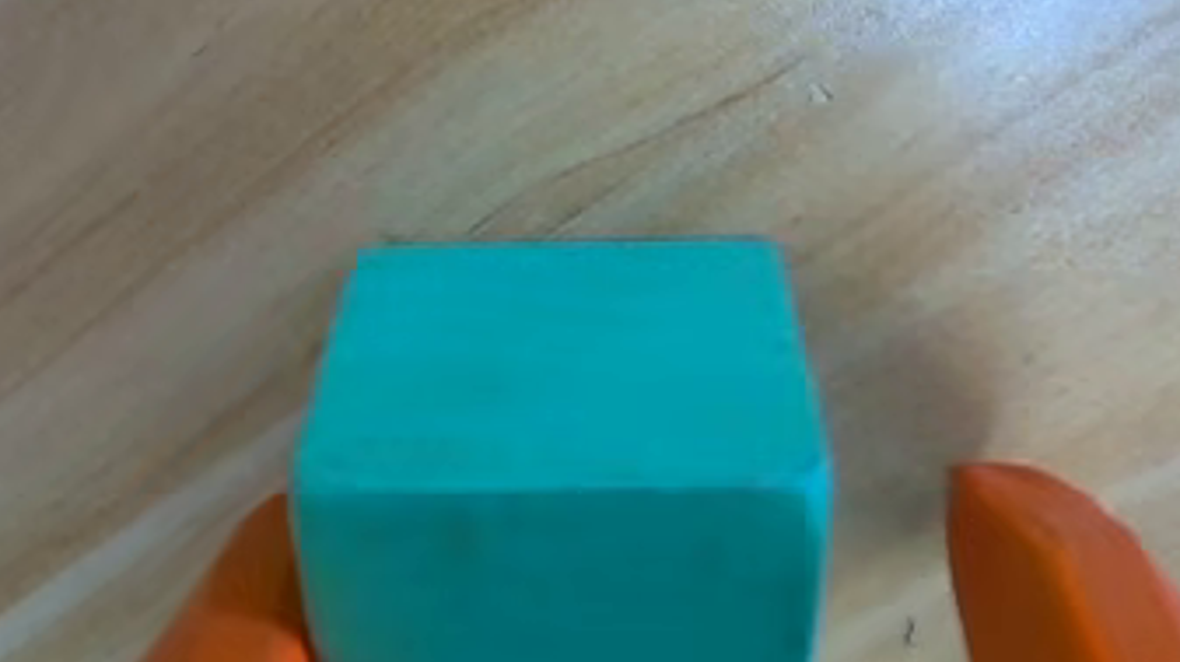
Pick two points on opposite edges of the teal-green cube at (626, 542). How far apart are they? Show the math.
Real span ≈ 4.0 cm
Edges: (299, 546), (824, 540)
Span in pixels = sqrt((824 - 299)^2 + (546 - 540)^2) = 525 px
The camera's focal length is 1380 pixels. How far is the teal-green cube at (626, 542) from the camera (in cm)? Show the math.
Distance = focal length * real span / span in pixels = 1380 * 4.0 / 525 = 10.5 cm
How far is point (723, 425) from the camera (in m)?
0.107
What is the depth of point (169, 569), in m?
0.157
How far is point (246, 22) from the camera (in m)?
0.122
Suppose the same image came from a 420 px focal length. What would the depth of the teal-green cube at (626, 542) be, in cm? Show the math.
Distance = focal length * real span / span in pixels = 420 * 4.0 / 525 = 3.2 cm
